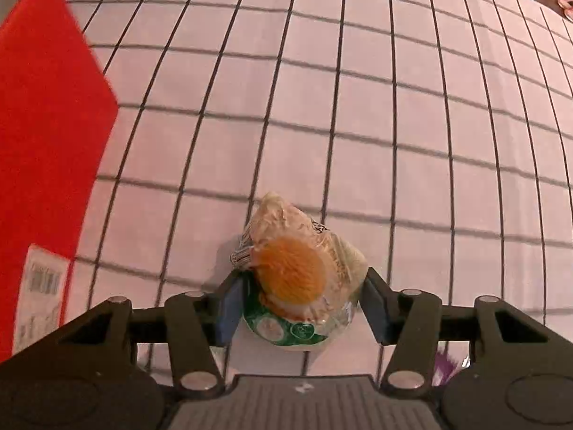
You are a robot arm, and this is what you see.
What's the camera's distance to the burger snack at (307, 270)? ~11.9 centimeters
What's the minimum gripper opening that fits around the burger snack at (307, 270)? ~5.1 centimeters
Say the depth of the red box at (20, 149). ~9.9 centimeters
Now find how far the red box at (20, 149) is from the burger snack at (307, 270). ~11.7 centimeters
